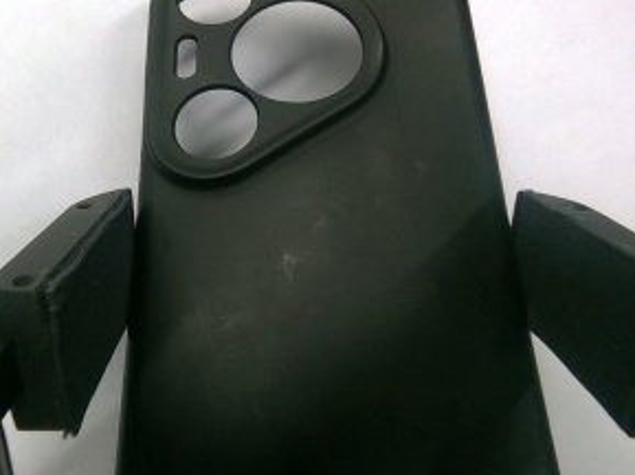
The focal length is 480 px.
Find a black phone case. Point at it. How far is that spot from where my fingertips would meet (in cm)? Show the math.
Where the fingertips would meet: pixel (315, 219), depth ~ 11.2 cm
Black phone case: pixel (332, 359), depth ~ 8.3 cm
Ahead = object depth - fingertip depth = 8.3 - 11.2 = -2.9 cm
Right of the fingertips ~ 0.1 cm
Down from the fingertips ~ 2.4 cm
Straight-line distance = sqrt(ahead**2 + right**2 + down**2) = sqrt((-2.9)**2 + 0.1**2 + 2.4**2) = 3.8 cm
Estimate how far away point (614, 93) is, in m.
0.136
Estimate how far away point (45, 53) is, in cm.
13.1
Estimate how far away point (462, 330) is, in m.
0.084
